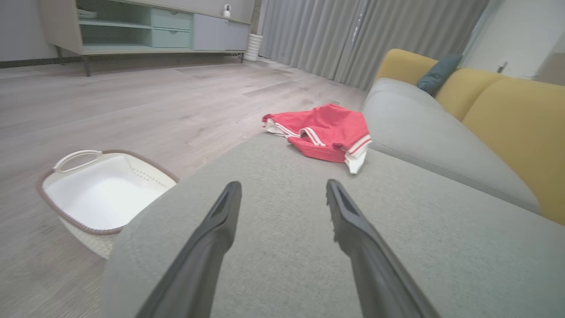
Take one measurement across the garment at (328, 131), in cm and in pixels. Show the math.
Real span: about 21.0 cm
Endpoints: (279, 113), (367, 147)
Span in the image = sqrt((367 - 279)^2 + (147 - 113)^2) = 94 px
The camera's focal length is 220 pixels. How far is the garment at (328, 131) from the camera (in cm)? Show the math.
Depth = focal length * real span / span in the image = 220 * 21.0 / 94 = 49.1 cm
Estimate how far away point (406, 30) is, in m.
3.05
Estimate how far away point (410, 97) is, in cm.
150.3
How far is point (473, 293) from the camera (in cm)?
22.4
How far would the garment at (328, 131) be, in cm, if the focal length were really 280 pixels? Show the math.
Depth = focal length * real span / span in the image = 280 * 21.0 / 94 = 62.6 cm
